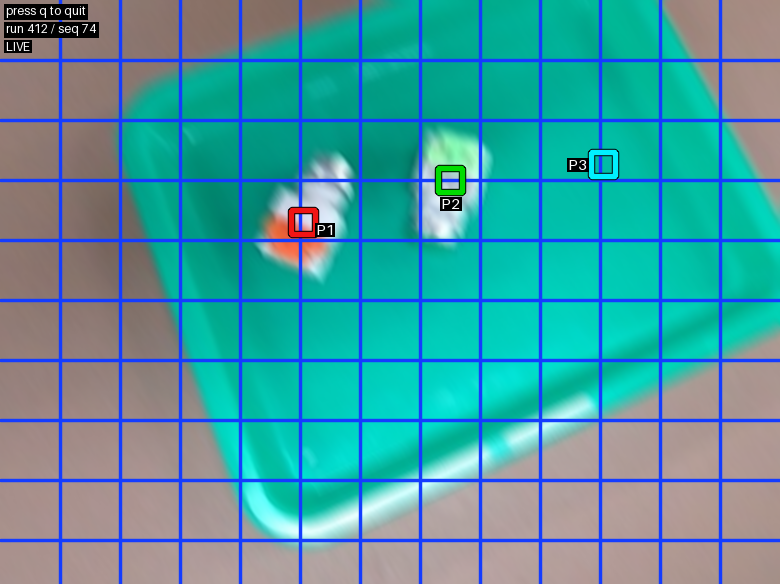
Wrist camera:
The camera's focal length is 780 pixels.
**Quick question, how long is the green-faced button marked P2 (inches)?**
2.4 in.

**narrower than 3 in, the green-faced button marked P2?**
Yes.

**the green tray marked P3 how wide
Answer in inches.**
12.9 in.

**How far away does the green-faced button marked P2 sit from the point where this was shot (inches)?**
17.2 in.

